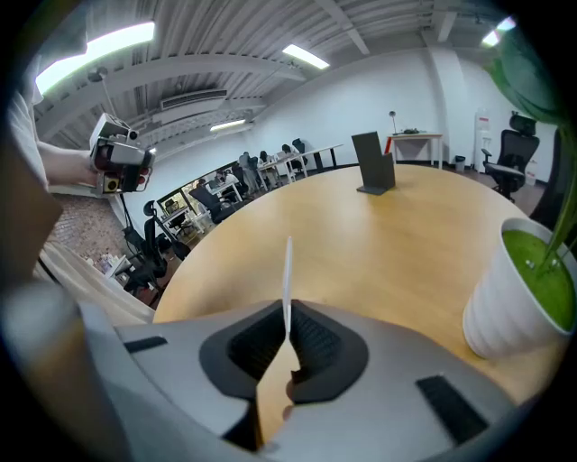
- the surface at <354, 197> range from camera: 35.2 centimeters
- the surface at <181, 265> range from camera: 37.5 centimeters
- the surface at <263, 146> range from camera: 498.1 centimeters
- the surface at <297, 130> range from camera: 373.4 centimeters
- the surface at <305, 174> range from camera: 402.1 centimeters
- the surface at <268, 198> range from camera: 63.3 centimeters
